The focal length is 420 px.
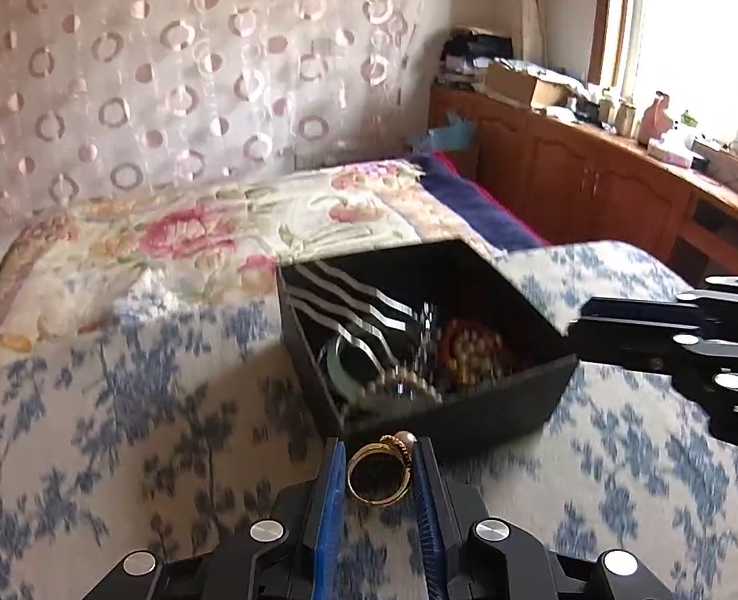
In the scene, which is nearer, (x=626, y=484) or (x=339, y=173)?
(x=626, y=484)

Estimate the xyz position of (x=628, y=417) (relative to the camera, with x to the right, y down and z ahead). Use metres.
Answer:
(0.168, 0.072, 0.227)

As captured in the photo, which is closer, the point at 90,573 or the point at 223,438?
the point at 90,573

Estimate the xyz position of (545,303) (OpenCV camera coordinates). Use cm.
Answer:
(14.4, 0.0, 32.3)

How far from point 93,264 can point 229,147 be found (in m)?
1.167

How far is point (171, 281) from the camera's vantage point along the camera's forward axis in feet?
2.760

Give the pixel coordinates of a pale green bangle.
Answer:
(338, 372)

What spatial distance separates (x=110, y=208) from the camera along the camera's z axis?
1143 mm

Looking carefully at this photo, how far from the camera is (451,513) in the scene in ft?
0.277

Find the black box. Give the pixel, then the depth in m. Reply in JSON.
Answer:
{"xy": [490, 411], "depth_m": 0.182}

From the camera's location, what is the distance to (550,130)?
1474 mm

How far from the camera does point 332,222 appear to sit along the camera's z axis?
3.555ft

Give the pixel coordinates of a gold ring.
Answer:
(378, 478)

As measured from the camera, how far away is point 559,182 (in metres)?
1.498

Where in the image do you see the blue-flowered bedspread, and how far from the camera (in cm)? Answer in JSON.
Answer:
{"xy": [121, 428], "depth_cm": 21.0}

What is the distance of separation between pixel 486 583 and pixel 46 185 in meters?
2.216

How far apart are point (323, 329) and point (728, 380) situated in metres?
0.207

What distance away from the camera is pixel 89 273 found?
2.854 ft

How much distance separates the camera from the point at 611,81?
5.177ft

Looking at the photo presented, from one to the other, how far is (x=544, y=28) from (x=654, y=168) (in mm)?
1152

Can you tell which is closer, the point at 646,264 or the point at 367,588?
the point at 367,588
